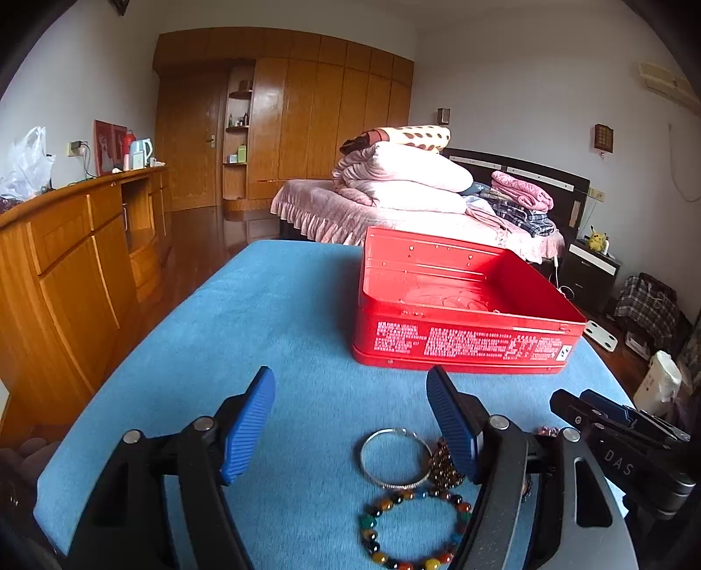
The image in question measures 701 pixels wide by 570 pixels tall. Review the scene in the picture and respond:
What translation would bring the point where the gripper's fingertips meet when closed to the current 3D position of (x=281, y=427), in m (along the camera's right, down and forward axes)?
(-0.048, 0.055, 0.039)

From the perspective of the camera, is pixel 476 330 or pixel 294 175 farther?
pixel 294 175

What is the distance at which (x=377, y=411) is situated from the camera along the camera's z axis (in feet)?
0.62

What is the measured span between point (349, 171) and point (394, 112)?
2925 millimetres

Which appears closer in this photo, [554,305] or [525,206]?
[554,305]

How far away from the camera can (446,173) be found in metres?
1.21

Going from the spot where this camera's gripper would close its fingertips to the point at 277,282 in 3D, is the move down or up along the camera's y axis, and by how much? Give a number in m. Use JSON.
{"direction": "up", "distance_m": 0.057}

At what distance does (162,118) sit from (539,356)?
4.20 metres

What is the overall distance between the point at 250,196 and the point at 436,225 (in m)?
2.69

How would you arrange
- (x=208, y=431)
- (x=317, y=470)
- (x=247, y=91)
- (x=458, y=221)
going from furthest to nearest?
(x=247, y=91) > (x=458, y=221) > (x=317, y=470) > (x=208, y=431)

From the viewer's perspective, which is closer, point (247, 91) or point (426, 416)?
point (426, 416)

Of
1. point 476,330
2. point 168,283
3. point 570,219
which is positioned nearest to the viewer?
point 476,330

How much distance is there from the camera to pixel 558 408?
13.9cm

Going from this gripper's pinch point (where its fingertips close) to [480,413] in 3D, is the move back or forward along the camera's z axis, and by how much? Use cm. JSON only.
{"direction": "back", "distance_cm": 5.5}

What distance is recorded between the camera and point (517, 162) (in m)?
2.10

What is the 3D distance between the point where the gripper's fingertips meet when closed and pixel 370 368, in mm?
105

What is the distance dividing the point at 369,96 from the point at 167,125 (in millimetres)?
2805

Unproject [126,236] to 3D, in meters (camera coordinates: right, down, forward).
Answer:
(-1.175, -0.327, 1.021)

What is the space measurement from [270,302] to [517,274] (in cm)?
35.7

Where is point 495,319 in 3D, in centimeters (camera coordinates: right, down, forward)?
(12.1, 1.7, 20.1)

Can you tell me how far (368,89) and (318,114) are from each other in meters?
0.84

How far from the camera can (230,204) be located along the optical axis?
3029 millimetres

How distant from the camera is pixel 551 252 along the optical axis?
1.64 meters

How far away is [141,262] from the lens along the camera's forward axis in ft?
3.65

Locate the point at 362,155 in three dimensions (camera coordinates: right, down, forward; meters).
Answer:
(0.054, -0.682, 1.159)

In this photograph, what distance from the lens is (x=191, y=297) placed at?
0.992 ft

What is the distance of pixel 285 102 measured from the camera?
258.8cm
